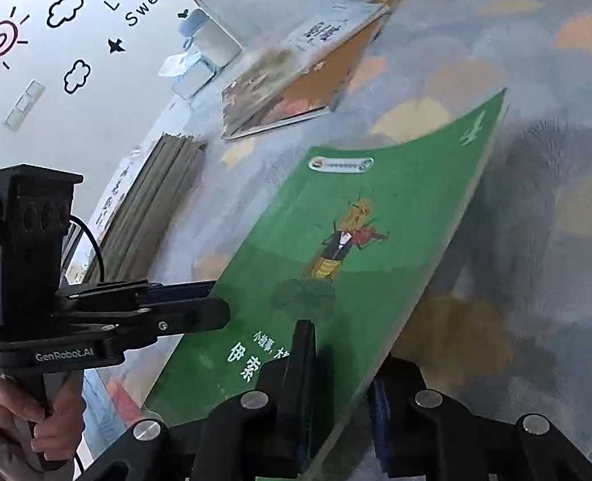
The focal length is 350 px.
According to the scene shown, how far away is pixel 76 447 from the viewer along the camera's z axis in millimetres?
189

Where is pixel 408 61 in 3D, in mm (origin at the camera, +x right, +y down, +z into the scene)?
(88, -145, 247)

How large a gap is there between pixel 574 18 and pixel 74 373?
1.400 ft

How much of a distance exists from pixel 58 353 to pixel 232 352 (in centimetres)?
9.7

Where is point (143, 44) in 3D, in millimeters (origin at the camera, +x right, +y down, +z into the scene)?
(-865, -1068, 1584)

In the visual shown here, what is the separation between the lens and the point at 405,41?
0.27 m

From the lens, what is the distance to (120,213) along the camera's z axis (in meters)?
0.36

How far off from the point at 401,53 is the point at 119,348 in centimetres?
29.7

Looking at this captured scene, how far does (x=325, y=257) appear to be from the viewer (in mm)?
176

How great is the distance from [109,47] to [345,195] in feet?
6.26

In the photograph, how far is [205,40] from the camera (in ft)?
2.02

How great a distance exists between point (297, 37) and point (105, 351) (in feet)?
1.44

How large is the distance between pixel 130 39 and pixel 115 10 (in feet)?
0.70

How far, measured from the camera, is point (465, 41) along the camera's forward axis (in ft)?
0.70

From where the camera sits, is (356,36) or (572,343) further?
(356,36)

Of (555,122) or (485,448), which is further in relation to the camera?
(555,122)

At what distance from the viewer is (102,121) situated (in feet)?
4.98

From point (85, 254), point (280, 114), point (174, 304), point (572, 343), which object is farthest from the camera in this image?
point (85, 254)

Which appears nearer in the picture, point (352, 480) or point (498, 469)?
point (498, 469)

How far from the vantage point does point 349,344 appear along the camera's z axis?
11.8 centimetres

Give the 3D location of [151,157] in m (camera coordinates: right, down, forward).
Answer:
(-0.170, -0.096, 0.377)

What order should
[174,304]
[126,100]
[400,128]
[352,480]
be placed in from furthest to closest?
[126,100]
[400,128]
[174,304]
[352,480]

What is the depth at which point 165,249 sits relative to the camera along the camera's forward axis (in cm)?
36.5
